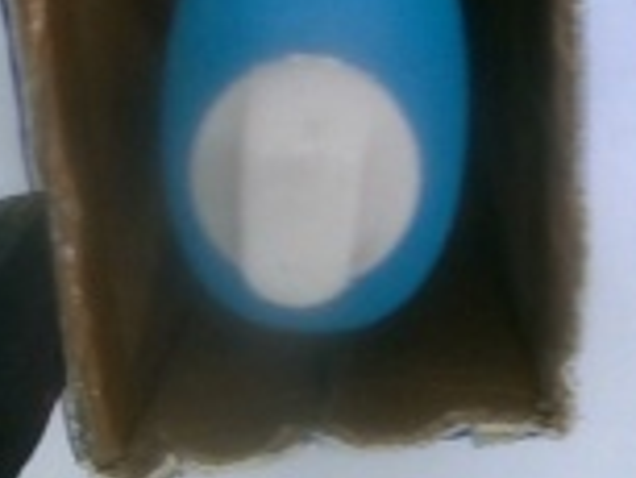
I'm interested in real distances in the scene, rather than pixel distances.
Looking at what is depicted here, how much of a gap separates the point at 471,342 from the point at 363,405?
0.031 meters

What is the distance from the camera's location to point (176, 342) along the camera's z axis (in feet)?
0.695

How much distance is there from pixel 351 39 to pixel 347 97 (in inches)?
0.68

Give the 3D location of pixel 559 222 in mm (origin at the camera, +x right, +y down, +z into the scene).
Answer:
(43, -3, 162)

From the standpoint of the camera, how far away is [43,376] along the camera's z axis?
0.320ft

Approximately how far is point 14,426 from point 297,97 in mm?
57

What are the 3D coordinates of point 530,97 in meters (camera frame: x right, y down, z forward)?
(0.041, -0.028, 0.174)

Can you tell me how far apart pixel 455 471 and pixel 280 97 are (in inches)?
10.51

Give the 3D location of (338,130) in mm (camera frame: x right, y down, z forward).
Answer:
(3, -15, 121)

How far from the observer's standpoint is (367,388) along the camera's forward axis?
18.6cm

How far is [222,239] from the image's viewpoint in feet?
0.417

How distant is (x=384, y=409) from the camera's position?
179 millimetres

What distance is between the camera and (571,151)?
6.16 inches

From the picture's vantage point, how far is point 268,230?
0.123 meters

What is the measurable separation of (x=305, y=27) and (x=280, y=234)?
34 millimetres

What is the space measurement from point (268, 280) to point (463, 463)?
25.3cm

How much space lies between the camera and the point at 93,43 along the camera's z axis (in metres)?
0.182

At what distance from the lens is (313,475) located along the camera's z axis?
36.3cm
